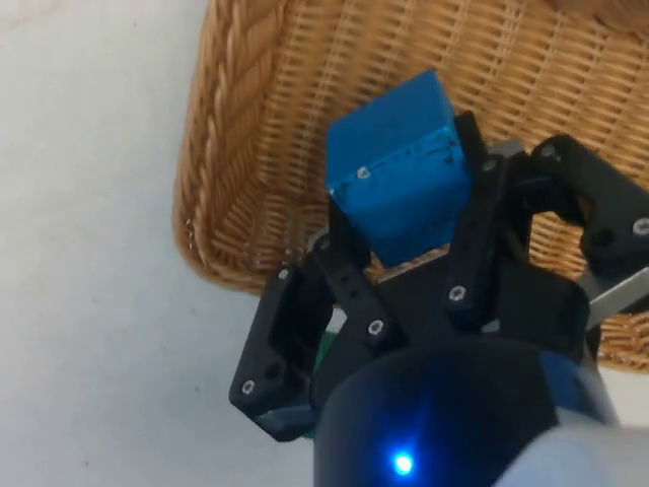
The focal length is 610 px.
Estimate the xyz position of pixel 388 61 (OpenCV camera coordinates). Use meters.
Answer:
(0.030, -0.092, 0.294)

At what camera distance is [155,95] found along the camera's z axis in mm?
308

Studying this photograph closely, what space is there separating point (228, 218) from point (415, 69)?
0.115 metres

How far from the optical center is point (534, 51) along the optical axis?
0.974 ft

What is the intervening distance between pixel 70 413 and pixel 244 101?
275 millimetres

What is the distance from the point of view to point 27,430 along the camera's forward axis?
17.22 inches

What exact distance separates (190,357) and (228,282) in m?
0.136

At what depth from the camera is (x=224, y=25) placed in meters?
0.231

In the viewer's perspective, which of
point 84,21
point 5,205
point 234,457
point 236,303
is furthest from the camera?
point 234,457

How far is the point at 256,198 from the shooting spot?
32.1 centimetres

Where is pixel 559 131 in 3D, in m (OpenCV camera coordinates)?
(0.119, -0.063, 0.319)

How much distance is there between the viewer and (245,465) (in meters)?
0.477

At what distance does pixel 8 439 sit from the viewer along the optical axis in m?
0.441

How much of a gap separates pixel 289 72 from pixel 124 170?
0.345 ft

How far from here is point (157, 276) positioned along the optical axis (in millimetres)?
369

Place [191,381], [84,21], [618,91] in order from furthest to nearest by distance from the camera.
[191,381], [618,91], [84,21]

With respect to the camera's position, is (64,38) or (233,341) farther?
(233,341)

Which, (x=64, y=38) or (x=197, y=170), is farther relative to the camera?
(x=64, y=38)

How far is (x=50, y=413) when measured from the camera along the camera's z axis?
0.429 meters

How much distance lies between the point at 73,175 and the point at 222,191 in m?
0.096

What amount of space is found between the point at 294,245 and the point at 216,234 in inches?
1.73

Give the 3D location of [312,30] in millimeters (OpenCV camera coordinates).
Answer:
(-6, -103, 285)
